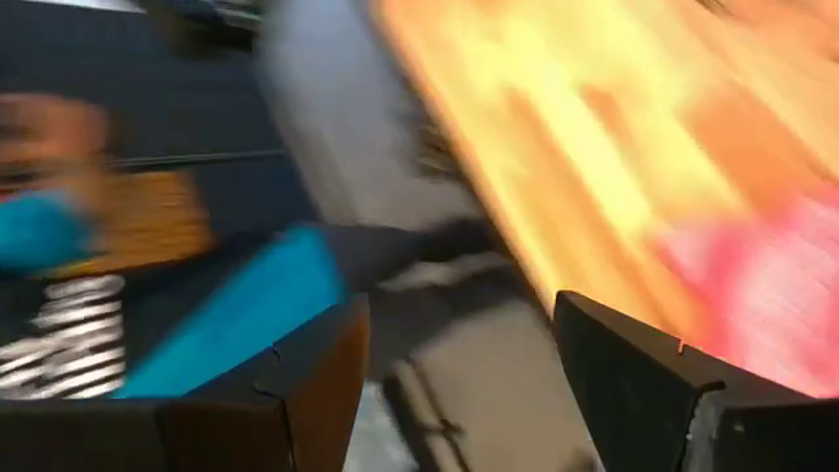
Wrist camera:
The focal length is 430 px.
**Question:** How far ahead of the fingertips is the pink towel at (x=759, y=283), measured along the gripper's pointing direction (centimeters)?
**Answer:** 16.2 cm

**Question:** is the pink towel at (x=759, y=283) on the gripper's right side
Return a boolean.
**Answer:** True

